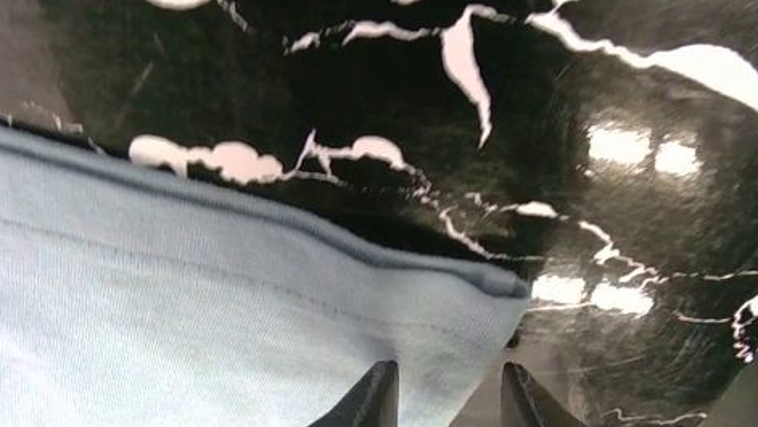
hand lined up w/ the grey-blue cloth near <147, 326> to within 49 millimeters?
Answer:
No.
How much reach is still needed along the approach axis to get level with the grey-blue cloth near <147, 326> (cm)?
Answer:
0.9 centimeters.
